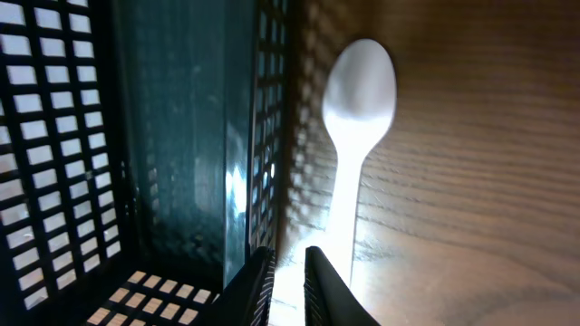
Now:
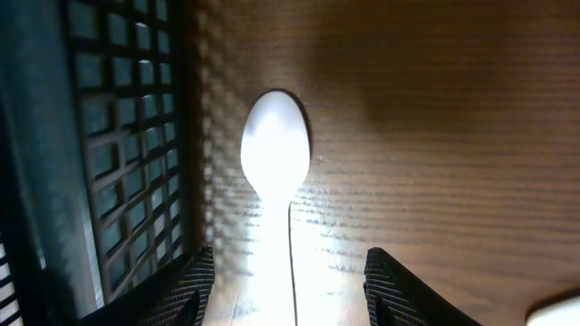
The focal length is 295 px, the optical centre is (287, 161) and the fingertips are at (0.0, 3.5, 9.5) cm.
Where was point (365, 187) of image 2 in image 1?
[445, 150]
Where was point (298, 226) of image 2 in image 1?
[368, 183]
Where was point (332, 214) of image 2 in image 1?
[405, 173]
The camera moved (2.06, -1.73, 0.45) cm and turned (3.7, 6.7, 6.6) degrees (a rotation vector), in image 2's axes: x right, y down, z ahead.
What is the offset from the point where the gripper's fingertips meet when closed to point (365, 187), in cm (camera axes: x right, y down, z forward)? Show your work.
Same point in image 1: (445, 150)
Lens distortion: small
With the camera's turn undone = (445, 150) rotated by (-3.7, -6.7, -6.6) degrees = (402, 154)
Disparity in x = 402 - 365 = 37 px
Pixels from centre = 402 - 287 = 115 px
Depth = (focal length * move right - pixels from centre * move ahead) / disparity = (295 * 2.06 - 115 * 0.45) / 37 = (607.7 - 51.75) / 37 = 555.95 / 37 = 15.0 cm
Right of the camera = (x - centre x) * depth / focal length = (365 - 287) * 15.0 / 295 = 4.0 cm
Down from the camera = (y - centre y) * depth / focal length = (187 - 161) * 15.0 / 295 = 1.3 cm
Offset = (right, down, depth) - fingertips = (4.0, 1.3, 15.0) - (0.0, 3.5, 9.5) = (4.0, -2.2, 5.5) cm
If I closed now, would that point be between the fingertips? no
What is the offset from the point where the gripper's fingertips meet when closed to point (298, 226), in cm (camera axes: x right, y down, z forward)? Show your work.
Same point in image 1: (368, 183)
Lens distortion: small
With the camera's turn undone = (368, 183) rotated by (-3.7, -6.7, -6.6) degrees = (335, 194)
Disparity in x = 335 - 298 = 37 px
Pixels from centre = 335 - 287 = 48 px
Depth = (focal length * move right - pixels from centre * move ahead) / disparity = (295 * 2.06 - 48 * 0.45) / 37 = (607.7 - 21.6) / 37 = 586.1 / 37 = 15.8 cm
Right of the camera = (x - centre x) * depth / focal length = (298 - 287) * 15.8 / 295 = 0.6 cm
Down from the camera = (y - centre y) * depth / focal length = (226 - 161) * 15.8 / 295 = 3.5 cm
Offset = (right, down, depth) - fingertips = (0.6, 3.5, 15.8) - (0.0, 3.5, 9.5) = (0.6, 0.0, 6.3) cm
If I closed now, would that point be between the fingertips? no
